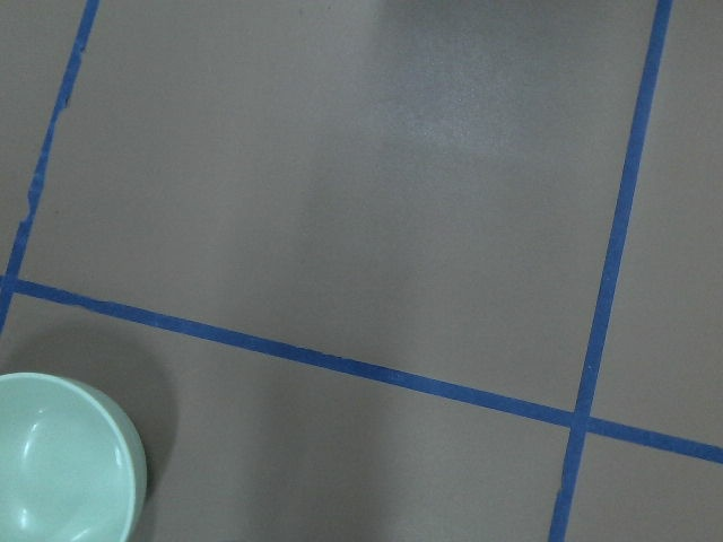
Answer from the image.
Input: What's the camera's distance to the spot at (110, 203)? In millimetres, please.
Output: Roughly 371 mm from the viewpoint.
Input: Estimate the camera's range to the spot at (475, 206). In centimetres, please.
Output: Maybe 36 cm.
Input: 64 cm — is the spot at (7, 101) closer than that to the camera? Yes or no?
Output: yes
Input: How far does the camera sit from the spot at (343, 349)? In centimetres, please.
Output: Depth: 35 cm.
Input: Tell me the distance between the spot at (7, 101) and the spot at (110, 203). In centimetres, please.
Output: approx 11 cm
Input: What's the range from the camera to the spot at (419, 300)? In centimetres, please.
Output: That's 35 cm.
